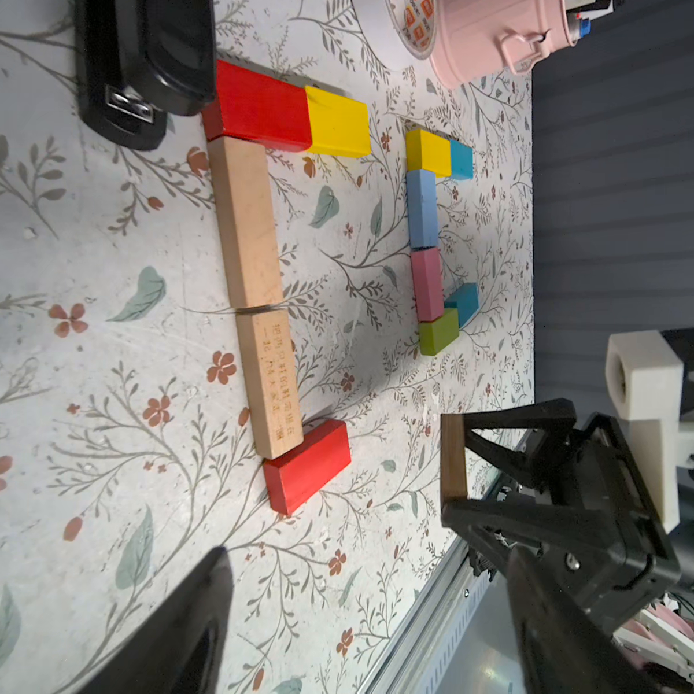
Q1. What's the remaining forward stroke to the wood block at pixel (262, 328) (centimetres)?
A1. 12.1 cm from the fingertips.

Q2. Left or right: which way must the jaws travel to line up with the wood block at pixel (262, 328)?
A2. Left, judging by the image.

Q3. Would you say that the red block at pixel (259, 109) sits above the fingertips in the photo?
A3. Yes.

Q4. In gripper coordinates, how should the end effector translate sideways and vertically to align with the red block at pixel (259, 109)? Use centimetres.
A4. Aligning the claw with the red block at pixel (259, 109) in the gripper's frame takes 5.4 cm to the left and 9.9 cm up.

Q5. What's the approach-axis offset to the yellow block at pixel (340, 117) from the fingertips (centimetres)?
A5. The yellow block at pixel (340, 117): 21.3 cm.

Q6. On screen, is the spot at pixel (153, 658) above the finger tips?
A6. No.

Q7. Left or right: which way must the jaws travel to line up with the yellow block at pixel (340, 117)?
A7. Hmm, left.

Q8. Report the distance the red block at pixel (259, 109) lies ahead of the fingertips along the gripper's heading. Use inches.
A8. 6.3 in in the pointing direction.

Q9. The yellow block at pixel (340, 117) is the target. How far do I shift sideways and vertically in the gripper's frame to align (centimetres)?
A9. The sideways and vertical offset from the gripper's axis to the yellow block at pixel (340, 117) is 1.7 cm to the left and 9.8 cm up.

